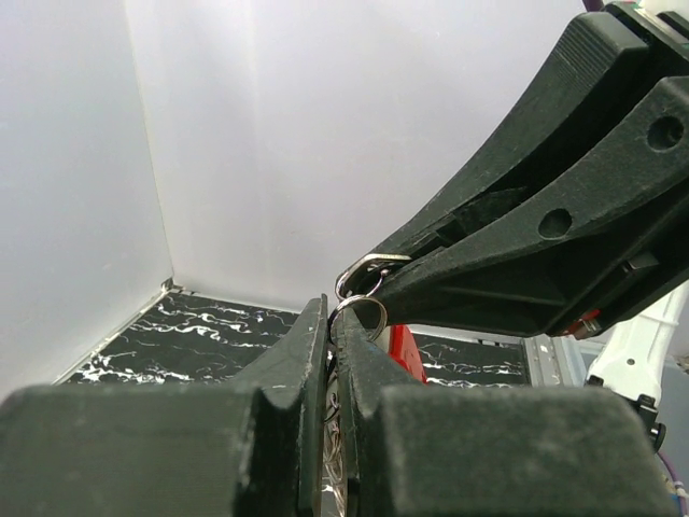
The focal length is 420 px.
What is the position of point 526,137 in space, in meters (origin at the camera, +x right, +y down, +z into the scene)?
(0.060, -0.039, 0.131)

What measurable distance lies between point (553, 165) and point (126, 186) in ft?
2.630

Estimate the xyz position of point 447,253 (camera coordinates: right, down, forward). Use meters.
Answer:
(0.037, -0.003, 0.139)

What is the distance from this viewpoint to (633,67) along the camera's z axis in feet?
0.371

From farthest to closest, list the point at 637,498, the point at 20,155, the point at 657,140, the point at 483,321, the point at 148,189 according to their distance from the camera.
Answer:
the point at 148,189 > the point at 20,155 > the point at 483,321 > the point at 657,140 > the point at 637,498

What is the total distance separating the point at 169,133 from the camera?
78.6 cm

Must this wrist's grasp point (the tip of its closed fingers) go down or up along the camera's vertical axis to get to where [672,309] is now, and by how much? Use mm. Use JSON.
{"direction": "down", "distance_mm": 29}

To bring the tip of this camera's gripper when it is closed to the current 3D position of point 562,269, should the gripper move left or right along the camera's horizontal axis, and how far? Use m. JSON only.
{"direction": "right", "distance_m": 0.081}

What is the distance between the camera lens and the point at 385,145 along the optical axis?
67.7cm

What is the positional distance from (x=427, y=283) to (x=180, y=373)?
2.071ft

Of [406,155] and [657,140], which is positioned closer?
[657,140]

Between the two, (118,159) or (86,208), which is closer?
(86,208)

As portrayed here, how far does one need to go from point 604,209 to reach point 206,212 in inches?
31.96

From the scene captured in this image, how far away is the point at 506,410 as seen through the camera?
1.27 inches

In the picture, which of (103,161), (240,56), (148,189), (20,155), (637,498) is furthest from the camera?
(148,189)

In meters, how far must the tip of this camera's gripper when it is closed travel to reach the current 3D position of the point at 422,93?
0.561

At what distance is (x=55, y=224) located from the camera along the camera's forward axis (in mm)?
657

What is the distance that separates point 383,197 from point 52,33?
1.803ft

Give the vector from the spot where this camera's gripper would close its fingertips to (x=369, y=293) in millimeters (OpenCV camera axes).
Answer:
(14, -7, 2)

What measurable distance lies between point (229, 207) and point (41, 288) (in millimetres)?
339

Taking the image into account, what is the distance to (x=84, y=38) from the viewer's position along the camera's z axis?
64.6 centimetres

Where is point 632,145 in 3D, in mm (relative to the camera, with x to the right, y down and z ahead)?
(75, -29, 105)

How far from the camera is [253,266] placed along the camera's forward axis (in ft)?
2.867

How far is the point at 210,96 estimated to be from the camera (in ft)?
2.384

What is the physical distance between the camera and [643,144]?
0.338 feet

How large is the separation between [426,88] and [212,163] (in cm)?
40.8

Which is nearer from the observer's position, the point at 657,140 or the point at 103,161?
the point at 657,140
